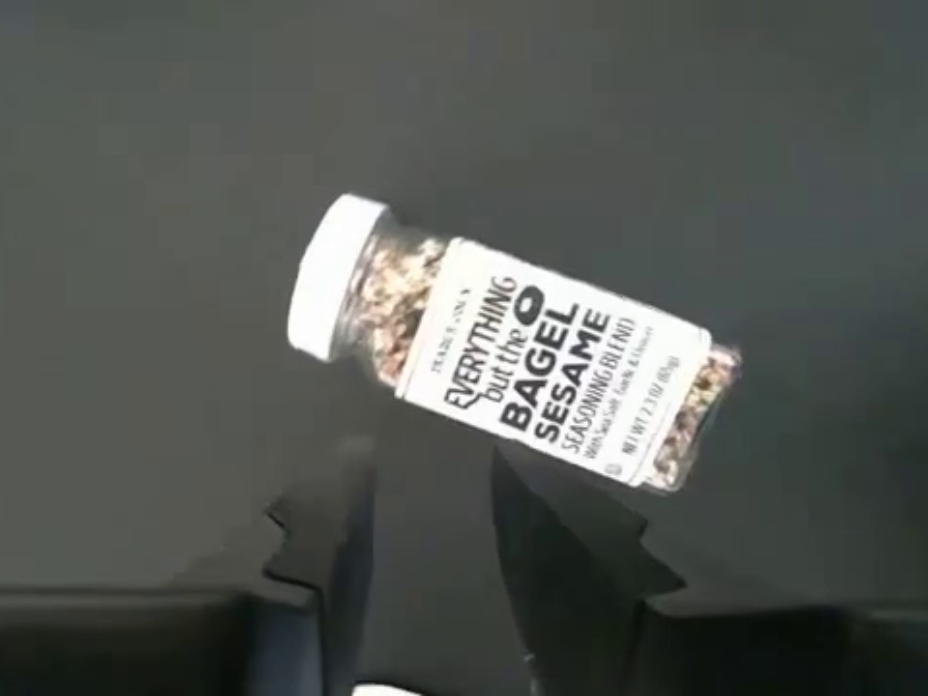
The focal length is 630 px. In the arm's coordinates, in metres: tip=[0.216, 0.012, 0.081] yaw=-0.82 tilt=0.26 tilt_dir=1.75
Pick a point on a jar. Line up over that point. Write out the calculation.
Jar: pixel (515, 348)
Spot straight below the gripper: (461, 388)
Offset right in the picture ≈ 0.012 m
Offset up in the picture ≈ 0.010 m
Picture right, in the arm's axes = (cos(yaw), sin(yaw)) = (cos(-0.82), sin(-0.82)) = (0.682, -0.731)
Picture up, in the arm's axes = (-sin(yaw), cos(yaw)) = (0.731, 0.682)
Move = offset right × picture right + offset up × picture up = 0.012 × (0.682, -0.731) + 0.010 × (0.731, 0.682) = (0.015, -0.002) m
Target = tip + move = (0.216, 0.012) + (0.015, -0.002) = (0.231, 0.010) m
Length of the move = √(0.015² + (-0.002)²) = 0.015 m
Lined up before moving (within 0.02 m)? 0.015 < 0.02, so yes
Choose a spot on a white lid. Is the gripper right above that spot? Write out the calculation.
White lid: pixel (333, 250)
Spot straight below the gripper: (461, 388)
Offset right in the picture ≈ -0.033 m
Offset up in the picture ≈ 0.032 m
Picture right, in the arm's axes = (cos(yaw), sin(yaw)) = (cos(-0.82), sin(-0.82)) = (0.682, -0.731)
Picture up, in the arm's axes = (-sin(yaw), cos(yaw)) = (0.731, 0.682)
Move = offset right × picture right + offset up × picture up = -0.033 × (0.682, -0.731) + 0.032 × (0.731, 0.682) = (0.001, 0.046) m
Target = tip + move = (0.216, 0.012) + (0.001, 0.046) = (0.217, 0.058) m
Length of the move = √(0.001² + 0.046²) = 0.046 m
Lined up (within 0.02 m)? 0.046 ≥ 0.02, so no
